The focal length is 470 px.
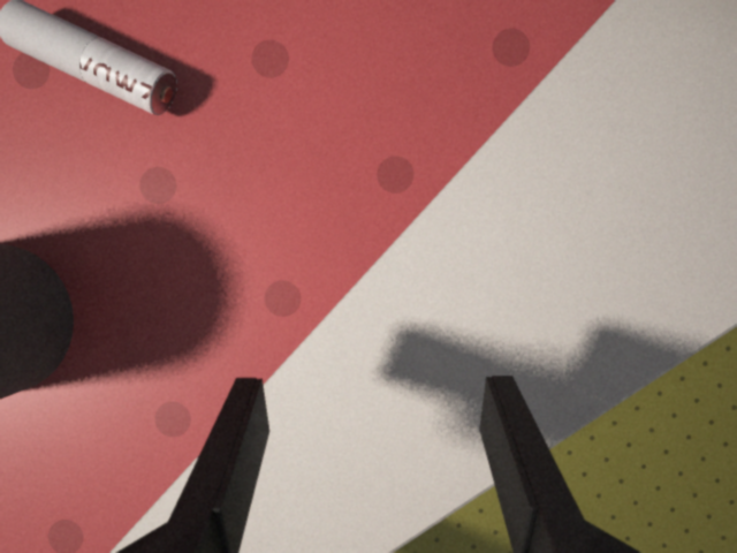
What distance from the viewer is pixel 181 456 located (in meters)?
0.159

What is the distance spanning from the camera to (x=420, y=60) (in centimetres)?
15.3

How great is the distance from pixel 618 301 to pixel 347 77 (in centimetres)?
11.5

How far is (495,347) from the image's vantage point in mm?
157

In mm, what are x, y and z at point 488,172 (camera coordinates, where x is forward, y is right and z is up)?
(155, 39, 34)

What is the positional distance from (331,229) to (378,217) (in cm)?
1.6

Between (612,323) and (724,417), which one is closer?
(612,323)

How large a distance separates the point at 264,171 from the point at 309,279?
0.125 feet

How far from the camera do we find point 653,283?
156 millimetres

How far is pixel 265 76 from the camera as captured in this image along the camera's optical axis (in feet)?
0.503

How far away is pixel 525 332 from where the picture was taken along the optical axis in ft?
0.515

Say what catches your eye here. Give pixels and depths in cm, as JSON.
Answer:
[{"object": "battery", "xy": [88, 57], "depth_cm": 13.9}]

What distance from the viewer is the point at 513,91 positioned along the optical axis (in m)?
0.153

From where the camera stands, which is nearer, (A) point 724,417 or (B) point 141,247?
(B) point 141,247

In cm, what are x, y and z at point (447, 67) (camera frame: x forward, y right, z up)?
(15.3, 2.5, 6.7)

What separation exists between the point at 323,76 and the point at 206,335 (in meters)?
0.093

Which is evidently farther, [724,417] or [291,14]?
[724,417]

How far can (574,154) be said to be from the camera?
154mm
